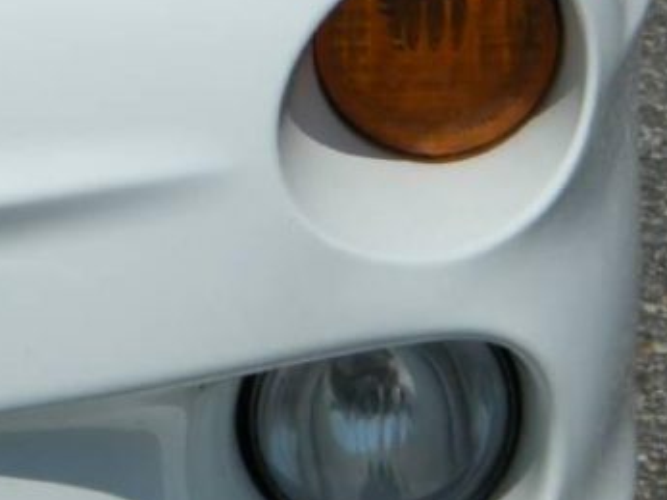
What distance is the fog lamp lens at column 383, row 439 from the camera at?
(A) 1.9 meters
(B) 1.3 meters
B
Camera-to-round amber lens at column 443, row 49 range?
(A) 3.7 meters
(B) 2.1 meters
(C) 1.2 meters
C
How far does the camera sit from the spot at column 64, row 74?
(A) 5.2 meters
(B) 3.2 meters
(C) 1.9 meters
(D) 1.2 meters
D
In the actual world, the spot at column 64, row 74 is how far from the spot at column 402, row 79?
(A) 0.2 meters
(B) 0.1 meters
B
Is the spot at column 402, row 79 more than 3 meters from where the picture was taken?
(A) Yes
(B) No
B
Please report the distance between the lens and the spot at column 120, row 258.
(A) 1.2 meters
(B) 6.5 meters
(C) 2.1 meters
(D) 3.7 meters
A
